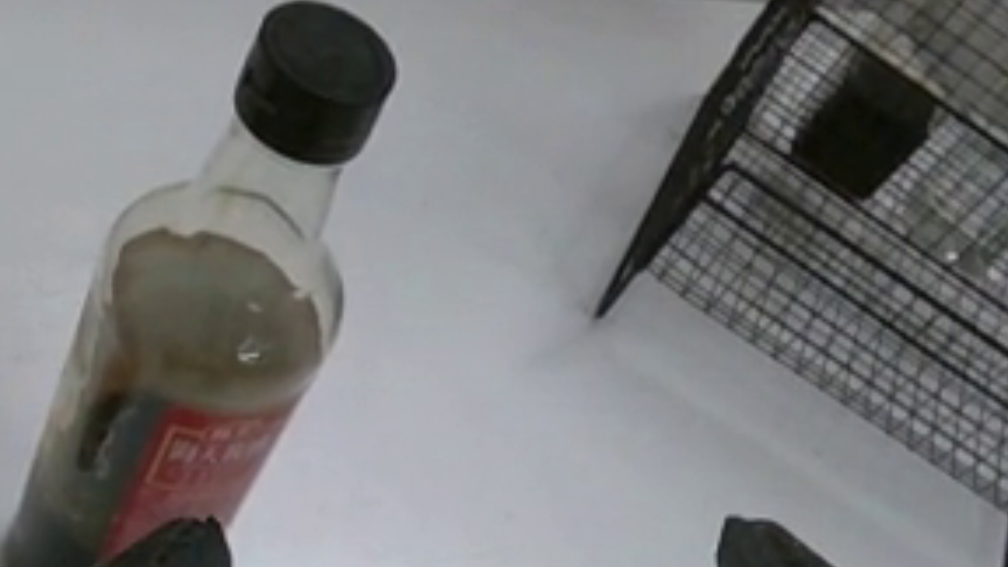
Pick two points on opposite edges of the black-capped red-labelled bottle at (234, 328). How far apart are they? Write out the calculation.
True size ≈ 6.1 cm
Opposite edges: (95, 272), (322, 363)
Size in the image = √((322 − 95)² + (363 − 272)²) = 245 px
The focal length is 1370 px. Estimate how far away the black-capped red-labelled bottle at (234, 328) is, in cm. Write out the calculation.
Depth = focal length × true size ÷ size in the image = 1370 × 6.1 ÷ 245 = 34.1 cm
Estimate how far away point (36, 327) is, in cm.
51.6
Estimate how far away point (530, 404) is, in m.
0.604
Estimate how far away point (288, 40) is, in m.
0.288
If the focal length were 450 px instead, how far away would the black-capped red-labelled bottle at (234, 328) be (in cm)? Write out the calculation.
Depth = focal length × true size ÷ size in the image = 450 × 6.1 ÷ 245 = 11.2 cm
